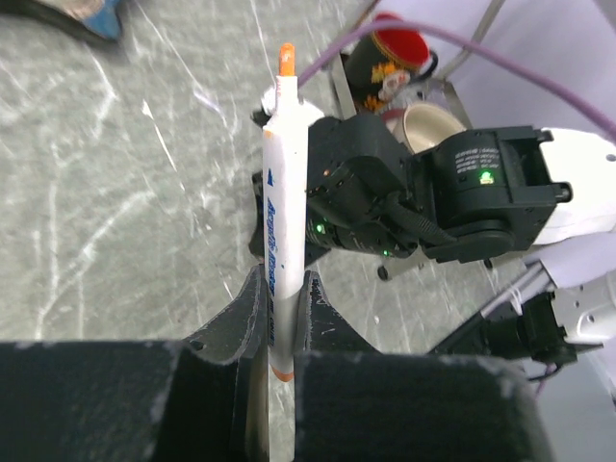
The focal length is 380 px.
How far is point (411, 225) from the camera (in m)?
0.25
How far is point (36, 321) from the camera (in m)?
0.31
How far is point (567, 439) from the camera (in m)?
0.59
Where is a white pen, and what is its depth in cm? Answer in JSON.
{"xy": [285, 132], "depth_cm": 9.6}
